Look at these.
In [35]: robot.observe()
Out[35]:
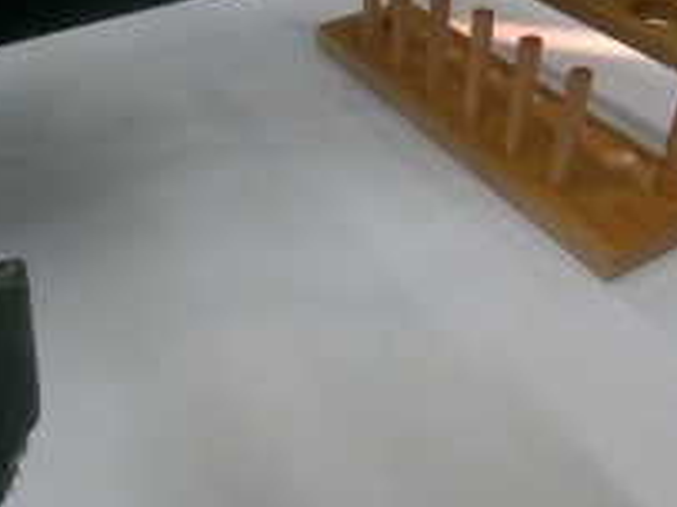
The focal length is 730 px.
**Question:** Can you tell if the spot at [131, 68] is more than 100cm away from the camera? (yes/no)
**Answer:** No.

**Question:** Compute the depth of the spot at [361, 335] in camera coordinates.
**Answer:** About 28.2cm.

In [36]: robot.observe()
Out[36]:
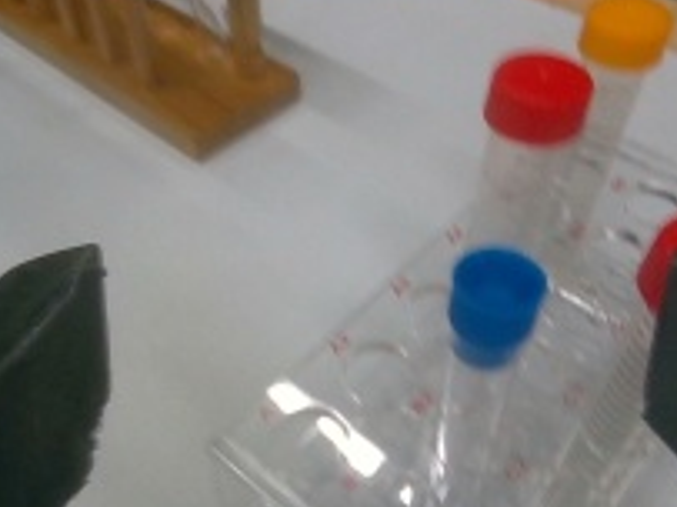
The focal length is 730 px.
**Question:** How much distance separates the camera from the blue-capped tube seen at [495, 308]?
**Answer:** About 12.2cm.

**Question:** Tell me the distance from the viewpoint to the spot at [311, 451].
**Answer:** About 15.6cm.

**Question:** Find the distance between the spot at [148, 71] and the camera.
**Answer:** About 32.8cm.

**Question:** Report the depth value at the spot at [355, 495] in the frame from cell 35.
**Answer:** About 23.3cm.

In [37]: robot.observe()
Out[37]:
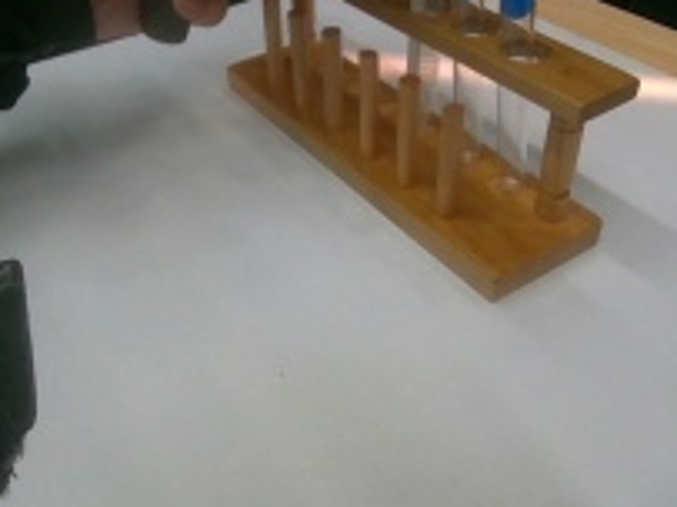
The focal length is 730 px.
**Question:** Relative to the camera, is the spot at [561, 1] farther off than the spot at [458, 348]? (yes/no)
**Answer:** Yes.

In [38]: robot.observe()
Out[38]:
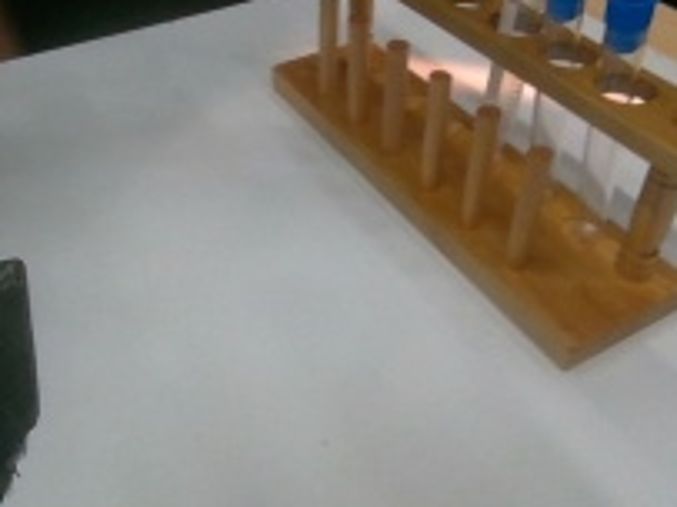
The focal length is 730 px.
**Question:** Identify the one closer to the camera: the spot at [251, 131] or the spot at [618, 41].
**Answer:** The spot at [618, 41].

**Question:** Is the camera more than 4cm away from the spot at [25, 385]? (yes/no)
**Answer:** Yes.

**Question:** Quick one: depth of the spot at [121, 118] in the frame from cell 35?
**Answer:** About 39.9cm.

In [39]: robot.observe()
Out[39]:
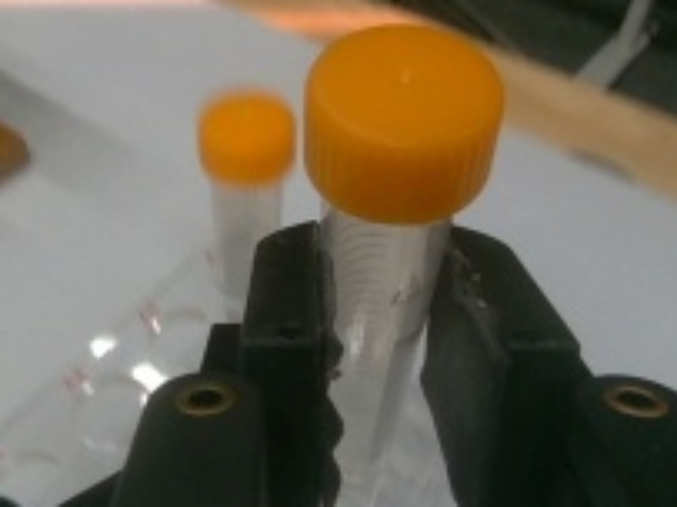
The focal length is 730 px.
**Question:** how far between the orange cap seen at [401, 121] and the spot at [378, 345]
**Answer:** About 3.9cm.

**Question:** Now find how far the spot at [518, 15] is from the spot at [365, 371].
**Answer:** About 178.7cm.

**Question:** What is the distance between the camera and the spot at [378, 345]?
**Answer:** About 9.1cm.

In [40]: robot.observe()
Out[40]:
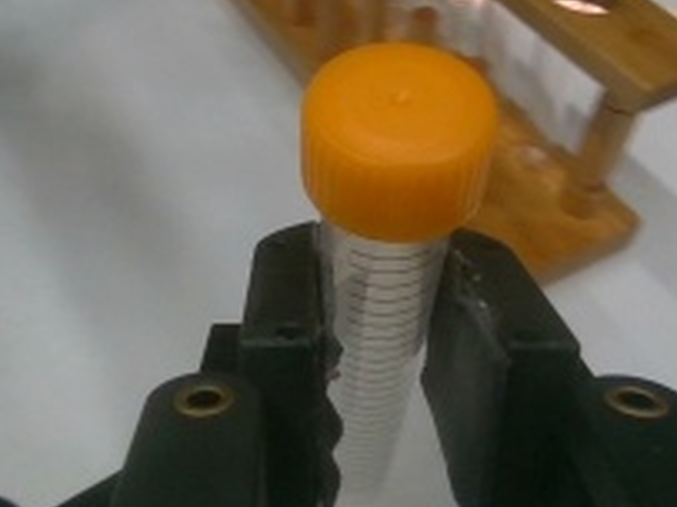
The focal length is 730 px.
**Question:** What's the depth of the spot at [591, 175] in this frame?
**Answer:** About 25.0cm.

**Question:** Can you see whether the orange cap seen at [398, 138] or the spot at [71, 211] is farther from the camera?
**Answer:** The spot at [71, 211].

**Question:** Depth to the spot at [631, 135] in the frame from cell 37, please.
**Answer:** About 41.3cm.

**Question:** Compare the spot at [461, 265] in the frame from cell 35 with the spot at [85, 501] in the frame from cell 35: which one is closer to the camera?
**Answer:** The spot at [85, 501] in the frame from cell 35.

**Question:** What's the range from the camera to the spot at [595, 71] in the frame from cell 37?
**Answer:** About 29.3cm.

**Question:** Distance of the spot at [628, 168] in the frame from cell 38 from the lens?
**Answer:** About 37.5cm.

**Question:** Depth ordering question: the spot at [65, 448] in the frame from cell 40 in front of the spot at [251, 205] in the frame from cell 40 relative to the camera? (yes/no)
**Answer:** Yes.

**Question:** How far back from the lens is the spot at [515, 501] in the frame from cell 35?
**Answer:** About 23.1cm.

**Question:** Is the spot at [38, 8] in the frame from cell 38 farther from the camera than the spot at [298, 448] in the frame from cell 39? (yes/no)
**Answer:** Yes.

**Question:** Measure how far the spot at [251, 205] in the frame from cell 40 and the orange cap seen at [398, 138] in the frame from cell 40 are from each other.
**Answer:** About 22.5cm.

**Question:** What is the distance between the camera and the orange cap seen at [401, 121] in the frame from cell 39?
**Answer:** About 6.0cm.

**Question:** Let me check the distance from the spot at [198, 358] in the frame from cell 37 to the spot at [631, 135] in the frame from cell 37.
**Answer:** About 27.4cm.

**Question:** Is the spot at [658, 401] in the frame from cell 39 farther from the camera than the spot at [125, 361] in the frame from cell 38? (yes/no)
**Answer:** No.

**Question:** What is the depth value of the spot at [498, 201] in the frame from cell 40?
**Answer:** About 26.8cm.

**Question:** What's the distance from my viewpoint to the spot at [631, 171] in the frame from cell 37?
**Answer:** About 38.6cm.

